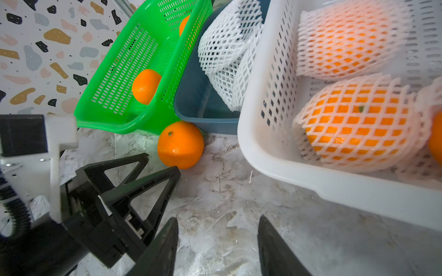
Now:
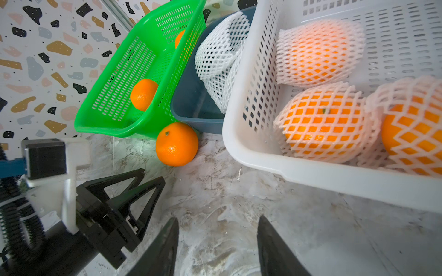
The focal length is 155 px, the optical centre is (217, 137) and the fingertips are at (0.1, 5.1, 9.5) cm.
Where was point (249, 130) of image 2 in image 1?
[268, 129]
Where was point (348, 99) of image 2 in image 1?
[393, 95]
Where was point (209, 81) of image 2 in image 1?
[215, 76]
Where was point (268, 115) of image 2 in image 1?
[287, 111]
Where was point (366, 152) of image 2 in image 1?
[408, 158]
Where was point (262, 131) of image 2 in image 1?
[280, 130]
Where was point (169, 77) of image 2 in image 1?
[173, 68]
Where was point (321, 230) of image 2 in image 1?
[347, 245]
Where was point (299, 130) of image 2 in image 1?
[329, 131]
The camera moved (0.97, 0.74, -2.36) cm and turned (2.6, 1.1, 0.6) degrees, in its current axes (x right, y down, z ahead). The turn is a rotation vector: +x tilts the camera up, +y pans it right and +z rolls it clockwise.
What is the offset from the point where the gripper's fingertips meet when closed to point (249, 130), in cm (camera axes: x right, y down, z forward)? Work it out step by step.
In image 1: (268, 129)
Lens distortion: small
With the camera's turn undone = (268, 129) rotated by (-2.6, -1.1, -0.6) degrees = (265, 136)
Parallax in x = 265 - 249 = 16 px
Pixels from centre = 265 - 217 = 48 px
Depth = (focal length * move right - pixels from centre * move ahead) / parallax = (155 * 0.97 - 48 * (-2.36)) / 16 = (150.35 - (-113.28)) / 16 = 263.63 / 16 = 16.5 cm
Right of the camera = (x - centre x) * depth / focal length = (249 - 217) * 16.5 / 155 = 3.4 cm
Down from the camera = (y - centre y) * depth / focal length = (130 - 137) * 16.5 / 155 = -0.7 cm
From the fingertips = (right, down, depth) - fingertips = (3.4, -0.7, 16.5) - (0.1, 5.1, 9.5) = (3.3, -5.8, 7.0) cm
Between the fingers? no
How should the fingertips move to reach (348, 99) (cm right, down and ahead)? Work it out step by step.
In image 1: (393, 95)
Lens distortion: small
With the camera's turn undone = (393, 95) rotated by (-2.6, -1.1, -0.6) degrees = (384, 102)
Parallax in x = 384 - 348 = 36 px
Pixels from centre = 384 - 217 = 167 px
Depth = (focal length * move right - pixels from centre * move ahead) / parallax = (155 * 0.97 - 167 * (-2.36)) / 36 = (150.35 - (-394.12)) / 36 = 544.47 / 36 = 15.1 cm
Right of the camera: about 12.7 cm
Down from the camera: about -3.4 cm
From the fingertips = (right, down, depth) - fingertips = (12.7, -3.4, 15.1) - (0.1, 5.1, 9.5) = (12.6, -8.5, 5.6) cm
Between the fingers? no
